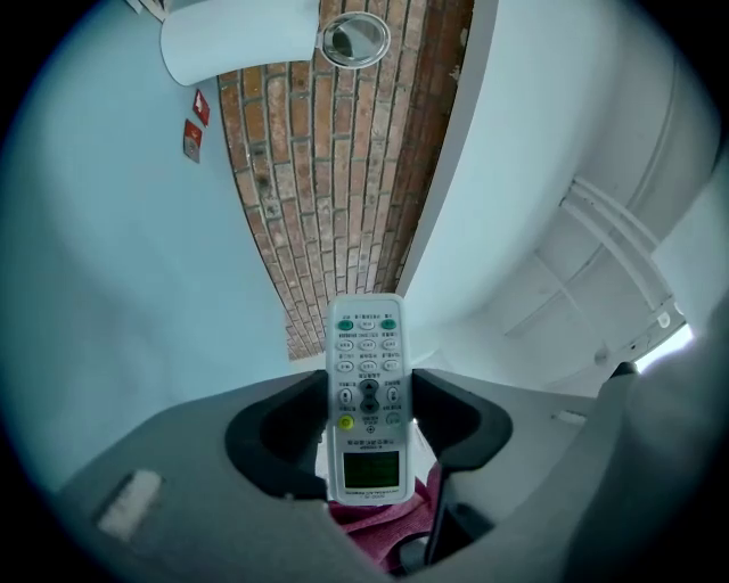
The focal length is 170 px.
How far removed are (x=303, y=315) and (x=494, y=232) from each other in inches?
48.70

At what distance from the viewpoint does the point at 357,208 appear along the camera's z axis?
60.7cm

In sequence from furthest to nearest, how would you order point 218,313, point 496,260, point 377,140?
point 496,260 → point 377,140 → point 218,313

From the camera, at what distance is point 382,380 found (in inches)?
3.33

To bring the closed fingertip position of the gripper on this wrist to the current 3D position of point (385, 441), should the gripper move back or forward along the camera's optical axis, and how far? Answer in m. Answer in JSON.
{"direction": "back", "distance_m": 0.037}

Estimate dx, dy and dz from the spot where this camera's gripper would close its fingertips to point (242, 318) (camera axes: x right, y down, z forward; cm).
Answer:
(-30.6, 2.4, 24.1)

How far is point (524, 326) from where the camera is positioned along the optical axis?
1.796m

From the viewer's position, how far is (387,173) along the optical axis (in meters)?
0.536

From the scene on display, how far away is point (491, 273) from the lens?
4.326 ft

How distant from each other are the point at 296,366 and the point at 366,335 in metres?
1.637

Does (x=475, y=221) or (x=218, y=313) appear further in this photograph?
(x=475, y=221)

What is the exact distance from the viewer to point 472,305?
6.056ft

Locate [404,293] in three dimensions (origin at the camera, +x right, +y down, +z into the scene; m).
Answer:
(0.214, 0.043, 0.971)

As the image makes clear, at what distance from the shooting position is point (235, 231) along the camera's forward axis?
0.378 metres

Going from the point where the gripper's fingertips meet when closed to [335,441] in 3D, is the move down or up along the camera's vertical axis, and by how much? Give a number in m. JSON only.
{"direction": "down", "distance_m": 0.032}

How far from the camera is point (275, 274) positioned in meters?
0.688

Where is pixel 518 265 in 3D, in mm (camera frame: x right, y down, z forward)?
(1676, -220, 1537)

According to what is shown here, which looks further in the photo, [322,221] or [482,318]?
[482,318]

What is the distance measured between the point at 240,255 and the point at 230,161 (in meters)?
0.268

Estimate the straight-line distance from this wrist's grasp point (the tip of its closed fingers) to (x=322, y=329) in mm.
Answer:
1175

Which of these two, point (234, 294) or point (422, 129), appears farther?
point (422, 129)

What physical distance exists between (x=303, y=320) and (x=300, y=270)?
0.432 meters

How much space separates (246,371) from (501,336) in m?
2.791

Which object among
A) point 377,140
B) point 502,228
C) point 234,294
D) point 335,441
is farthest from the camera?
point 502,228

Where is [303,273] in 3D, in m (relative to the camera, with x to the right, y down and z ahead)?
(-0.290, -0.054, 0.748)

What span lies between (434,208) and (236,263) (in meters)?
0.676

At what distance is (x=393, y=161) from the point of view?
50.6 cm
